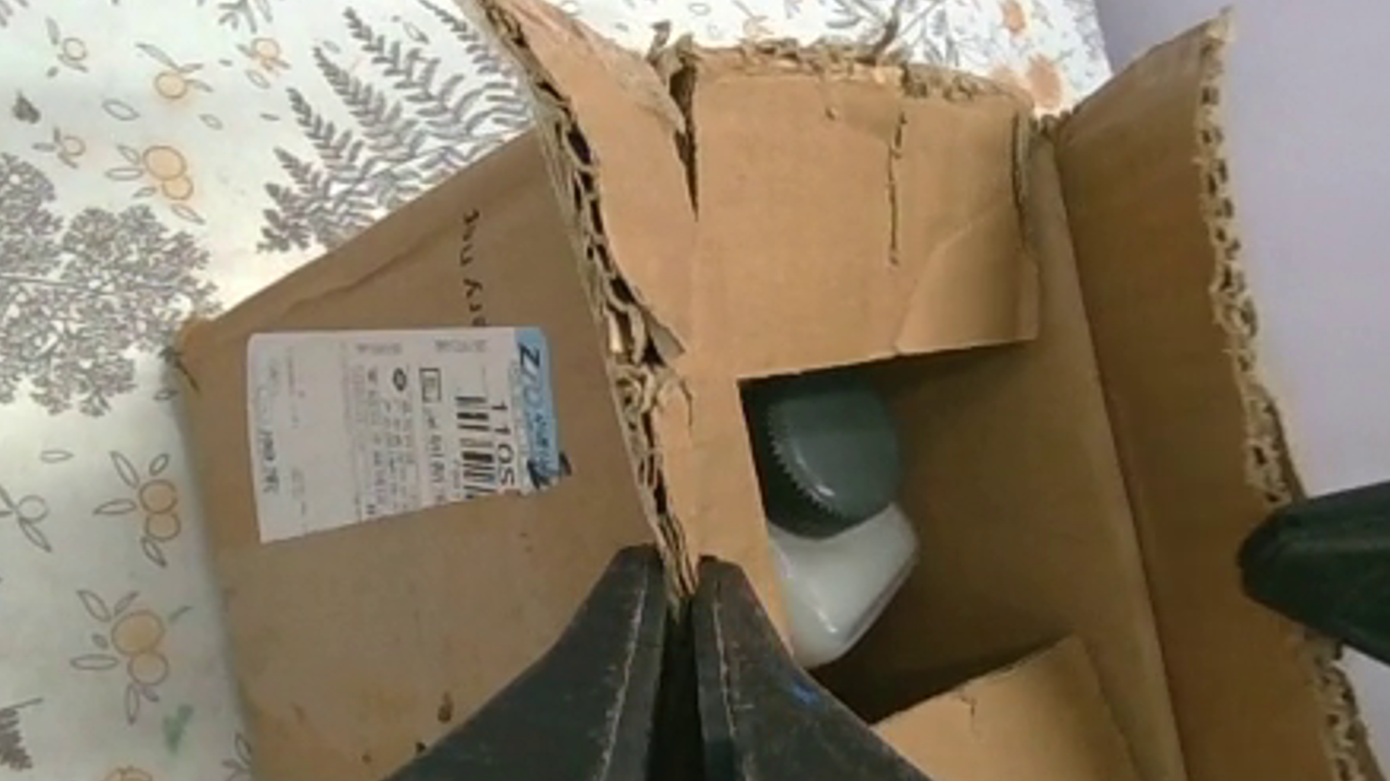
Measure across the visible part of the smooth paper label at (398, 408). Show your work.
Real span: about 3.3 cm
Endpoints: (386, 329), (414, 511)
Span in the image = sqrt((414 - 386)^2 + (511 - 329)^2) = 184 px
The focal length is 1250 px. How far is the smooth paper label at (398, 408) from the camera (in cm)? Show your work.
Depth = focal length * real span / span in the image = 1250 * 3.3 / 184 = 22.4 cm
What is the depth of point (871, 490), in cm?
24.3
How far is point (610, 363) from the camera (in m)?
0.13
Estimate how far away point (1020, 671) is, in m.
0.23
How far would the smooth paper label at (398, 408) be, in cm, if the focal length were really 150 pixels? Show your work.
Depth = focal length * real span / span in the image = 150 * 3.3 / 184 = 2.7 cm
